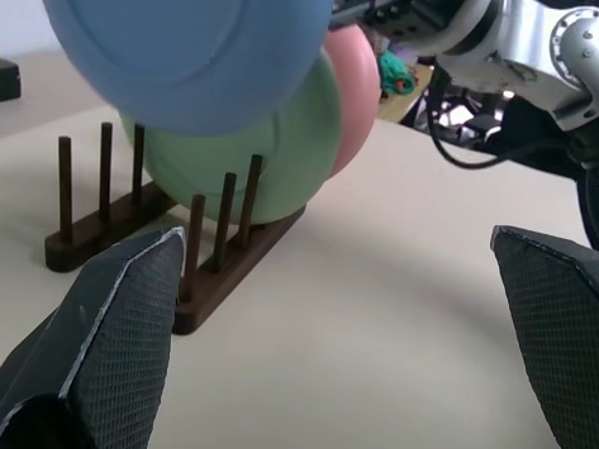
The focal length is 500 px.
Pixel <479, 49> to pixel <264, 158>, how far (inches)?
Somewhere around 6.2 inches.
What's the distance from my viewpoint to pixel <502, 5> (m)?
Roughly 0.286 metres.
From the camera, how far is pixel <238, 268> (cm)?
It's 36.1 centimetres away.
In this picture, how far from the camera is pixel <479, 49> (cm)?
About 29.5 centimetres from the camera.
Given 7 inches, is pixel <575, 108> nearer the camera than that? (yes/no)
no
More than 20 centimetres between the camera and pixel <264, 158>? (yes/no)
yes
